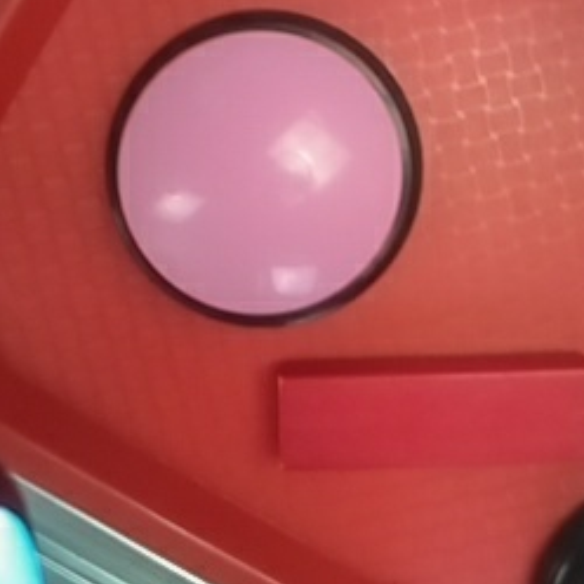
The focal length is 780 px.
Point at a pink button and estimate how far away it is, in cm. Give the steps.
Location: (267, 173)
Edges: (116, 168), (417, 168)
Apparent span = 417 - 116 = 301 px
Physical span ~ 7.4 cm
Distance from the camera = focal length * physical span / apparent span = 780 * 7.4 / 301 = 19.2 cm
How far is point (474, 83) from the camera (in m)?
0.22
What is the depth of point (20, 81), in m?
0.21
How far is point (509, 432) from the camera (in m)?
0.22
